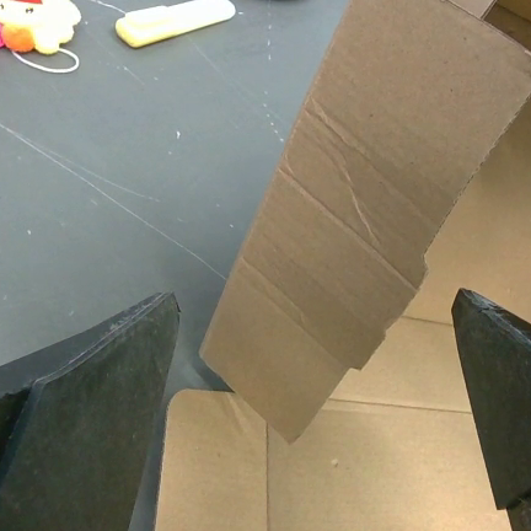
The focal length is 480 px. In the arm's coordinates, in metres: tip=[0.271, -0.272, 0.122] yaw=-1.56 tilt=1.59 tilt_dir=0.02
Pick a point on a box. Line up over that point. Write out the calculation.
Box: pixel (455, 160)
Where the gripper would land: (220, 421)
Offset right in the image ~ 0.016 m
Offset up in the image ~ 0.015 m
Image right, in the arm's axes = (cos(yaw), sin(yaw)) = (cos(-1.56), sin(-1.56)) = (0.011, -1.000)
Image up, in the arm's axes = (-sin(yaw), cos(yaw)) = (1.000, 0.011)
Move = offset right * image right + offset up * image up = 0.016 * (0.011, -1.000) + 0.015 * (1.000, 0.011) = (0.015, -0.016) m
Goal = tip + move = (0.271, -0.272) + (0.015, -0.016) = (0.286, -0.288) m
Distance to move = sqrt(0.015**2 + (-0.016)**2) = 0.022 m
Lined up to begin with (within 0.02 m)? 0.022 >= 0.02, so no
